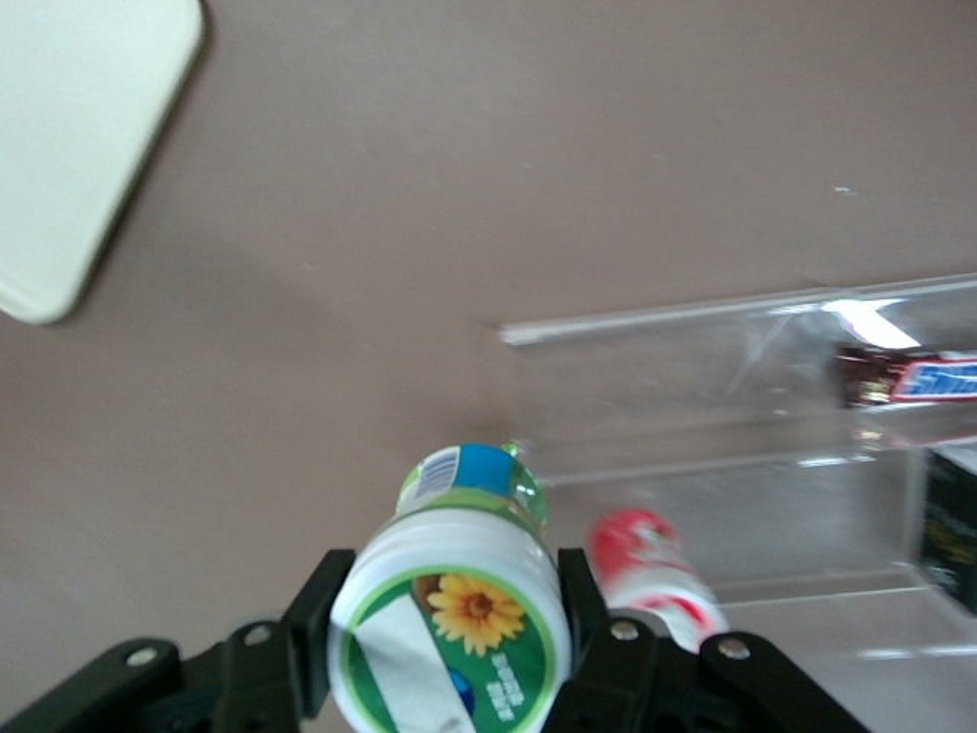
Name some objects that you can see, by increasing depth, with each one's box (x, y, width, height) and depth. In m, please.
1. red and white bottle: [589, 509, 139, 143]; 0.286 m
2. chocolate bar: [837, 345, 140, 63]; 0.370 m
3. white board: [0, 0, 203, 322]; 0.394 m
4. clear plastic bin: [502, 278, 475, 455]; 0.431 m

